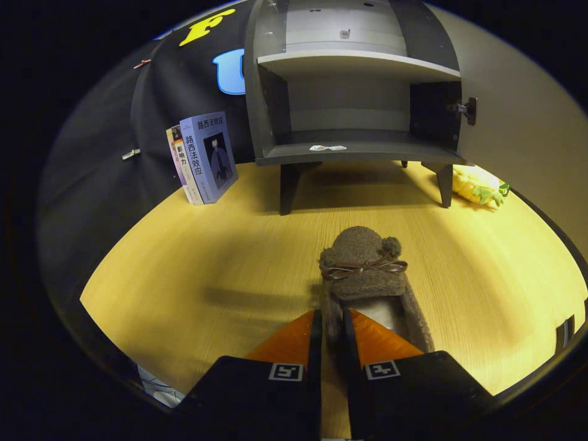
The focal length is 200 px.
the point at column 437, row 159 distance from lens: 24 centimeters
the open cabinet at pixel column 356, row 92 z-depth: 41 centimeters
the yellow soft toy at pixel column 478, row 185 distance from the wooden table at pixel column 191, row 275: 56 centimeters
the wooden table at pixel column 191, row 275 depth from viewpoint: 26 centimeters
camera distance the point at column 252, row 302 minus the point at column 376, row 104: -21 centimeters
